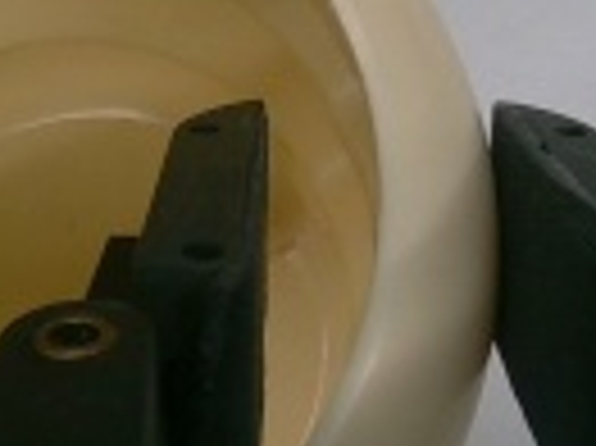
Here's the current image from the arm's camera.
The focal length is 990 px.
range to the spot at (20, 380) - 6.7 cm.
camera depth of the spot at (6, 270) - 16.8 cm.
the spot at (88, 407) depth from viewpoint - 6.4 cm.
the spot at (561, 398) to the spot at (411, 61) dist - 3.5 cm.
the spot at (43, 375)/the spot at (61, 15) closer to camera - The spot at (43, 375).
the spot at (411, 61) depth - 9.7 cm.
